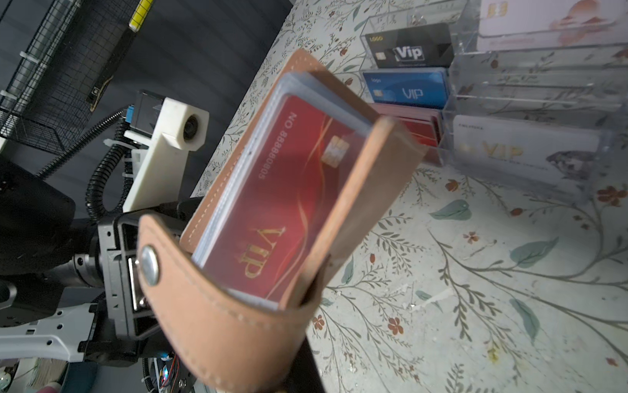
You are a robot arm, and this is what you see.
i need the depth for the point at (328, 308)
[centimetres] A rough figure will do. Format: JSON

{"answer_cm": 31}

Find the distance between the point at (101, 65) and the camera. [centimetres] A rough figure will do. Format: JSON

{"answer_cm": 37}

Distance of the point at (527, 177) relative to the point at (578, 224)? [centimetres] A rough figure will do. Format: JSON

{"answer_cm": 4}

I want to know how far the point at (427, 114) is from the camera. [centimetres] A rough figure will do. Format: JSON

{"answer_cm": 25}

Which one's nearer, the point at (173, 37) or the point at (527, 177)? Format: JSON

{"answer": "point at (527, 177)"}

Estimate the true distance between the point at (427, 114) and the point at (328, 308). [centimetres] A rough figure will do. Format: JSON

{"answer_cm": 22}

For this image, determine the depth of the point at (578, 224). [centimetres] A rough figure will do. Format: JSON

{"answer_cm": 21}

